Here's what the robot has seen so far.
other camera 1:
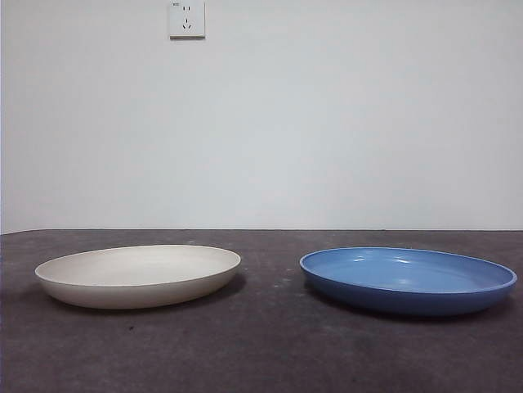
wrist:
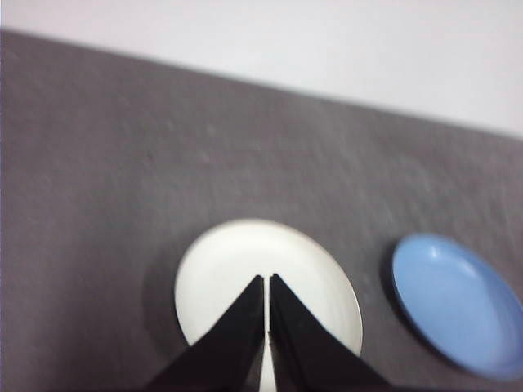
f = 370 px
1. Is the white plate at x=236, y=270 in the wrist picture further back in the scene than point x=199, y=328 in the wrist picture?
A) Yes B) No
A
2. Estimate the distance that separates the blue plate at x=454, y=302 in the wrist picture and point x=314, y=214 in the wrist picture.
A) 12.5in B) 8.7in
B
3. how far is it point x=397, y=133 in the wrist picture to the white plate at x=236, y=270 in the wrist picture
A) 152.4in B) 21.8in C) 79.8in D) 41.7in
B
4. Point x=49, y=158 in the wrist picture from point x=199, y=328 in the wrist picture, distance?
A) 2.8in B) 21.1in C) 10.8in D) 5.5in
C
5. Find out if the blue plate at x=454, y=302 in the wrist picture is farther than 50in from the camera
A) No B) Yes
A
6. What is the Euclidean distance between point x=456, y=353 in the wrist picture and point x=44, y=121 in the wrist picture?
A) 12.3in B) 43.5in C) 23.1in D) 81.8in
C
